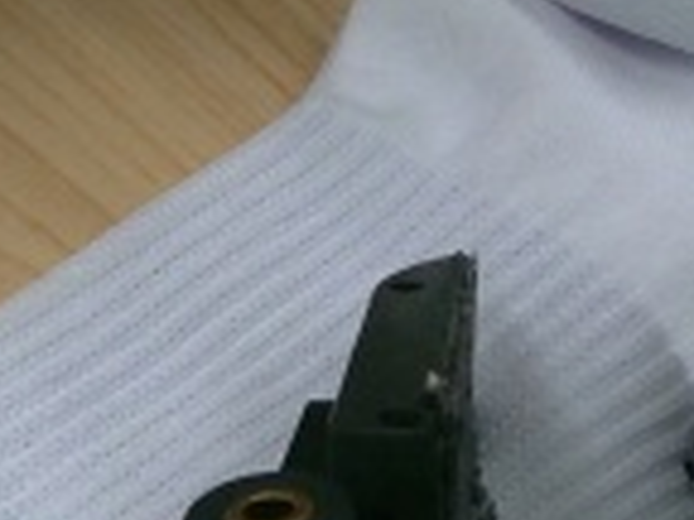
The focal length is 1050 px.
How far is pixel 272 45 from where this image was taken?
15.0 cm

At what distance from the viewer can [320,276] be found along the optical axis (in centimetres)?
11.2

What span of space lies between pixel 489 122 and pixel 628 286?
2.9 centimetres

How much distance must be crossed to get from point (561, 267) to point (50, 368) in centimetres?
5.2

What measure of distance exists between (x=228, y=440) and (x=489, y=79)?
0.182ft

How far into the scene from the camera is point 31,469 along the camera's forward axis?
0.333 feet

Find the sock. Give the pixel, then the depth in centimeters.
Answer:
[648, 175], 11.6 centimeters

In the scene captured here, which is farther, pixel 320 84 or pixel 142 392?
pixel 320 84

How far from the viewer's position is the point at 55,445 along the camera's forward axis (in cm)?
10.3

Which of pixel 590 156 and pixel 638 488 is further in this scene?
pixel 590 156

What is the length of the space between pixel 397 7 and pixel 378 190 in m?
0.031

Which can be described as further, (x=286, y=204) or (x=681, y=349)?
(x=286, y=204)

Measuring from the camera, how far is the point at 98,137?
14.3 cm

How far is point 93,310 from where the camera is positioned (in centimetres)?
12.1

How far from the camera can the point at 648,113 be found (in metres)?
0.122

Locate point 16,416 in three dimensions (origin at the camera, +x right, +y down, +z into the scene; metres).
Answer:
(-0.031, 0.015, 0.105)

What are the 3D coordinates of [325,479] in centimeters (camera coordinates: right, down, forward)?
(-0.1, 1.5, 7.0)

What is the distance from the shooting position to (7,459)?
102mm
